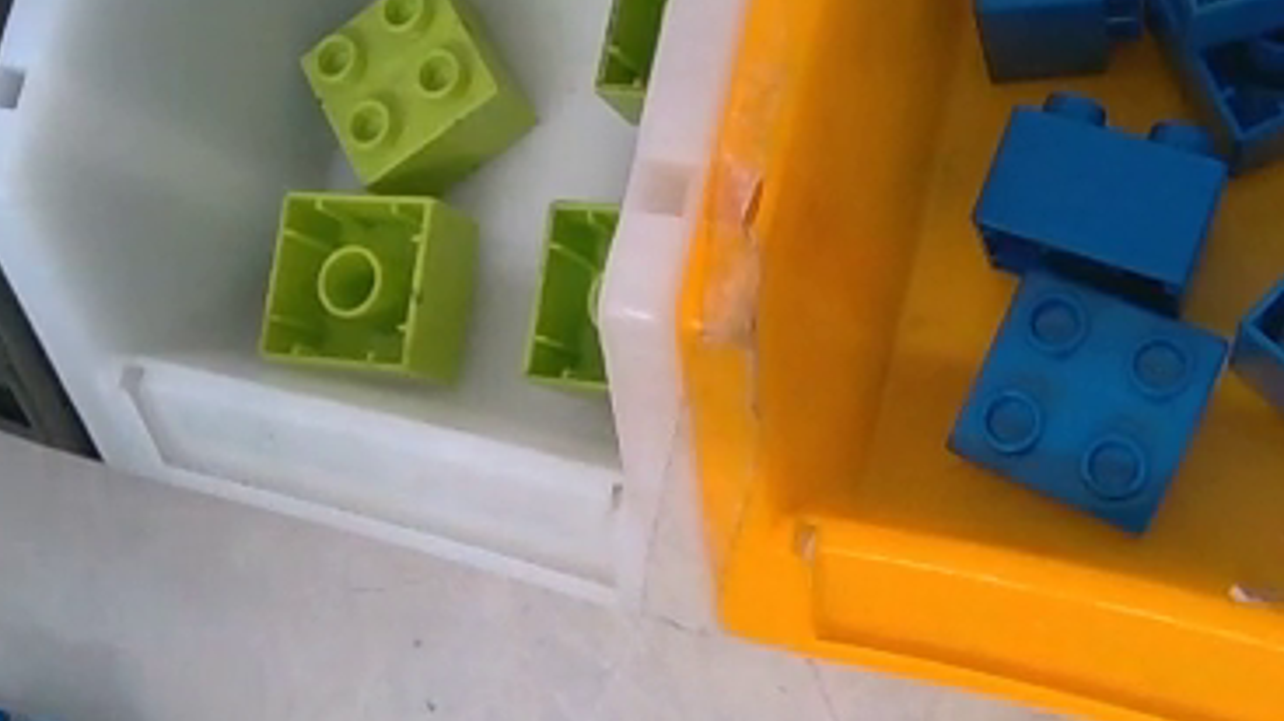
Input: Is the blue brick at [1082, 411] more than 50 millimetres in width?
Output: No.
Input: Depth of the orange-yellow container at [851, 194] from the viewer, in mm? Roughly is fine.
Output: 195 millimetres.
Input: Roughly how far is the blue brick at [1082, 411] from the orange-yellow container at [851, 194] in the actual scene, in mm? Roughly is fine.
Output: 47 millimetres.
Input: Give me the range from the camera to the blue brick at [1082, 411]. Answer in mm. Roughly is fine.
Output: 203 millimetres.
